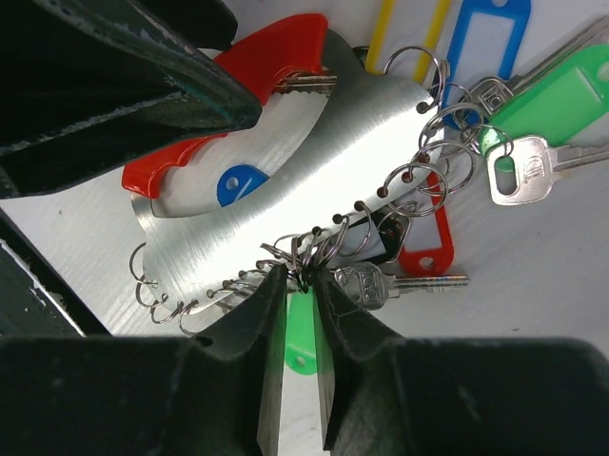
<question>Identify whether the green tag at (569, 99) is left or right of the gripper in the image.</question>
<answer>Right.</answer>
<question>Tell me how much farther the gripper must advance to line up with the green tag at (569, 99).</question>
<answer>1.1 inches.</answer>
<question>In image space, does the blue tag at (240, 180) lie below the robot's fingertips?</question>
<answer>Nope.</answer>
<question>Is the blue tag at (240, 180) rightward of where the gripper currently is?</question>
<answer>Nope.</answer>
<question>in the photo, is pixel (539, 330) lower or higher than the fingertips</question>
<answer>Lower.</answer>
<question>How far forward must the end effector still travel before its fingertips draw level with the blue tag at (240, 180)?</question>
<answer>1.5 inches.</answer>
